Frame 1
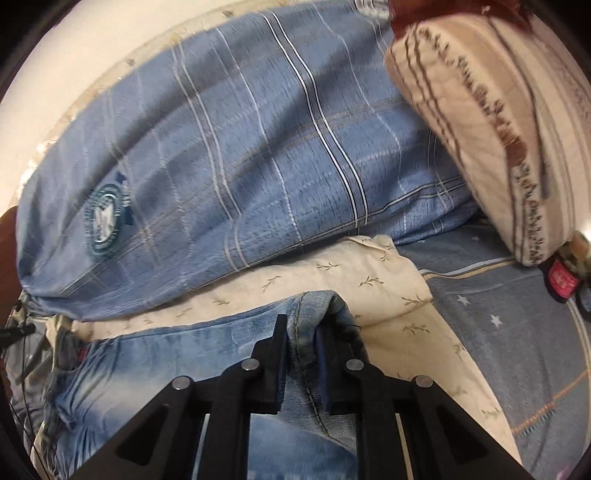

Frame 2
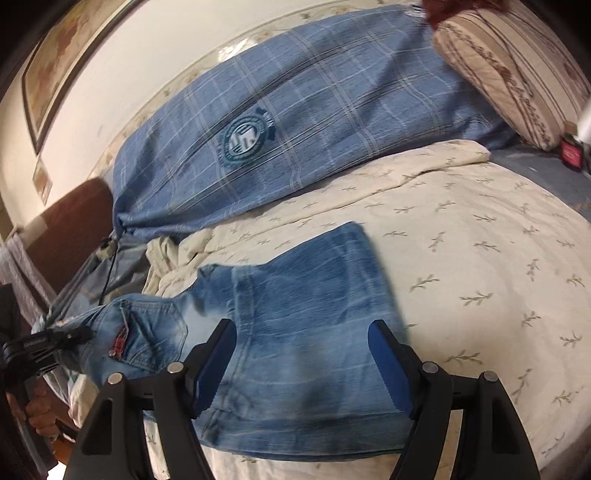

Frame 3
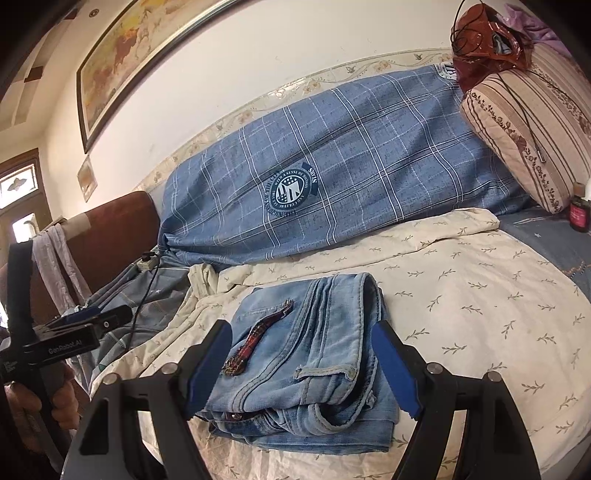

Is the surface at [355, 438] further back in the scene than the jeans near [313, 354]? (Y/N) N.
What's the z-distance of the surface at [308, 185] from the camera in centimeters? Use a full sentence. As far as I can tell, the surface at [308, 185] is 55.0 cm from the camera.
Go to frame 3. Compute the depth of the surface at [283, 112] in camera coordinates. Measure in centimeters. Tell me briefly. The depth of the surface at [283, 112] is 57.4 cm.
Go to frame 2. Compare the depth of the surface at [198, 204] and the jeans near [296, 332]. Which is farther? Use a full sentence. Out of the surface at [198, 204] and the jeans near [296, 332], the one further from the camera is the surface at [198, 204].
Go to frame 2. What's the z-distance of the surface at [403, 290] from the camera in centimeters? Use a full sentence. Measured from the camera, the surface at [403, 290] is 18.1 cm away.
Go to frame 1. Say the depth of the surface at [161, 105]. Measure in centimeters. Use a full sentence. Relative to the camera, the surface at [161, 105] sits at a depth of 23.4 cm.
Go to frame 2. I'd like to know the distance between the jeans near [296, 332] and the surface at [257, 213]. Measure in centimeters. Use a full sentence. A straight line from the jeans near [296, 332] to the surface at [257, 213] would be 33.8 cm long.
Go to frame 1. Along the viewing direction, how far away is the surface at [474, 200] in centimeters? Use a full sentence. In camera coordinates, the surface at [474, 200] has a depth of 28.8 cm.
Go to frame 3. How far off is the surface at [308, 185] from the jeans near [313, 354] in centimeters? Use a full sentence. Going straight from the jeans near [313, 354] to the surface at [308, 185] covers 44.0 cm.
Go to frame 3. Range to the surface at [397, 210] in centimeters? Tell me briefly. The surface at [397, 210] sits 43.9 cm from the camera.
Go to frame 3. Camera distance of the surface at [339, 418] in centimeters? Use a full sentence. From where the picture was taken, the surface at [339, 418] is about 14.8 cm away.
